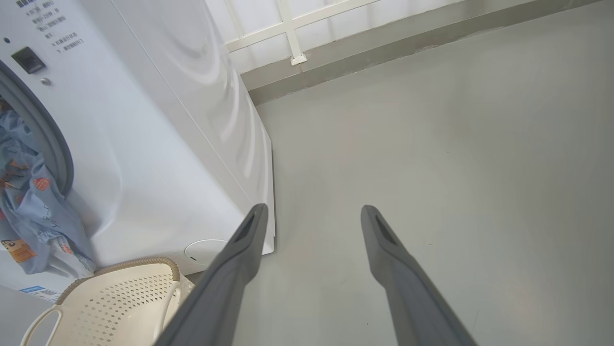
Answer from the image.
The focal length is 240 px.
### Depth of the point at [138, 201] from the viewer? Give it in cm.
Approximately 32.4 centimetres

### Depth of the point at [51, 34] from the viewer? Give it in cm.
Approximately 18.5 centimetres

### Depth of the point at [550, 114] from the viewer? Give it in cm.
Approximately 49.5 centimetres

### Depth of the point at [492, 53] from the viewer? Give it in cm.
Approximately 73.5 centimetres

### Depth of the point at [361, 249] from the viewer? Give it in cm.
Approximately 42.2 centimetres

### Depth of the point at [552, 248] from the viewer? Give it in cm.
Approximately 32.6 centimetres

